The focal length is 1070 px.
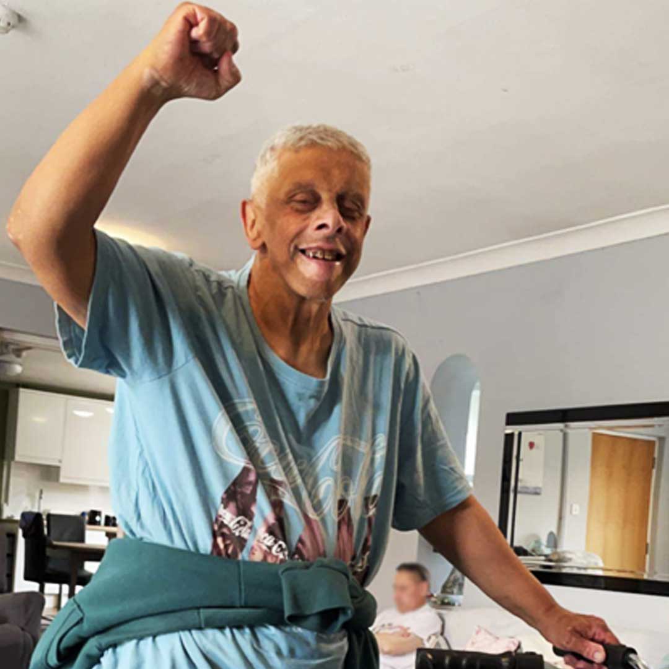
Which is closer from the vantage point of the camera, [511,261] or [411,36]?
[411,36]

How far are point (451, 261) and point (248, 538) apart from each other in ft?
16.6

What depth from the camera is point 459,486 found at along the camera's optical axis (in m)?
1.32

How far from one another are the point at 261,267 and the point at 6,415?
37.9 ft

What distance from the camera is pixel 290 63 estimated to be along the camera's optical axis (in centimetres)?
357

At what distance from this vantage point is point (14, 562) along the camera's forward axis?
10.9 meters

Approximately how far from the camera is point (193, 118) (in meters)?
4.13

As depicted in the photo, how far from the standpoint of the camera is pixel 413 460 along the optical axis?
4.20 ft

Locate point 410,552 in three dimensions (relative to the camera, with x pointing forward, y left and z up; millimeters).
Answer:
(6148, -438, -1257)

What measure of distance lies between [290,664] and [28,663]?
10.7ft

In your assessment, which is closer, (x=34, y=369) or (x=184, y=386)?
(x=184, y=386)

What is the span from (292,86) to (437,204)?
1.38 metres

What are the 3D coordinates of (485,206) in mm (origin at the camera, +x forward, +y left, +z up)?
(4938, -699, 593)

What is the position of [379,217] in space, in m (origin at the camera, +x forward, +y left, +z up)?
(5.22, -0.22, 0.58)

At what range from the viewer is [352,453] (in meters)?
1.14

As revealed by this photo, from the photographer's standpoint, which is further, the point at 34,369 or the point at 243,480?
the point at 34,369

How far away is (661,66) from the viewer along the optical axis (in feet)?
11.2

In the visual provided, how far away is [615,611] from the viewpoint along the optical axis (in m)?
4.93

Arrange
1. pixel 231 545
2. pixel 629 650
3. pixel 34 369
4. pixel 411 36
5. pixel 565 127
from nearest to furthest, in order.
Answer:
pixel 231 545
pixel 629 650
pixel 411 36
pixel 565 127
pixel 34 369

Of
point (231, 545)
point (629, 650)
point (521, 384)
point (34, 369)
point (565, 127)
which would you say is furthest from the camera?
point (34, 369)

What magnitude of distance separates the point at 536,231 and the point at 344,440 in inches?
172

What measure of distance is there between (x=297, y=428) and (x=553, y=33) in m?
2.44

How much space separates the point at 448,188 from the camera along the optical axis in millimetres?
4707
